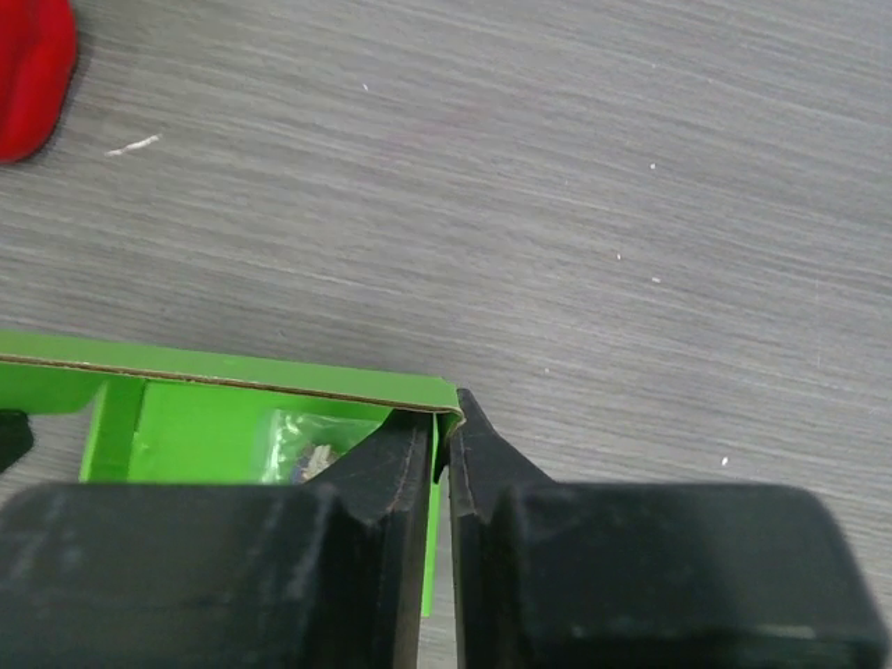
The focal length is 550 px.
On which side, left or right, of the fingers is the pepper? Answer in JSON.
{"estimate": "left"}
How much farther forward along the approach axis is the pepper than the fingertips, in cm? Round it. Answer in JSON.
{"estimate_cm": 16}
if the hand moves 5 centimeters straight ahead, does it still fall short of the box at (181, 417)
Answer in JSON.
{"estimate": false}
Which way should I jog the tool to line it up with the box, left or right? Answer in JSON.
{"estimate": "left"}
